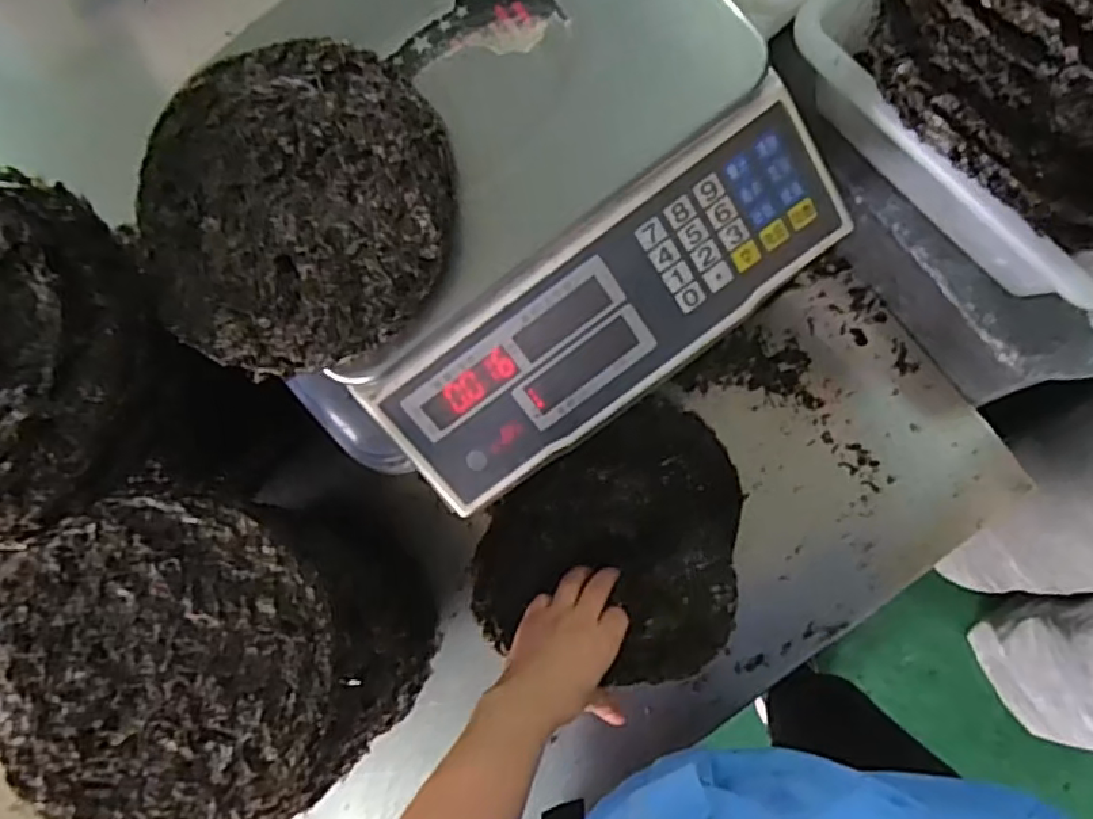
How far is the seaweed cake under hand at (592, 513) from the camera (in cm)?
67.6
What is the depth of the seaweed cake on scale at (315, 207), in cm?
48.0
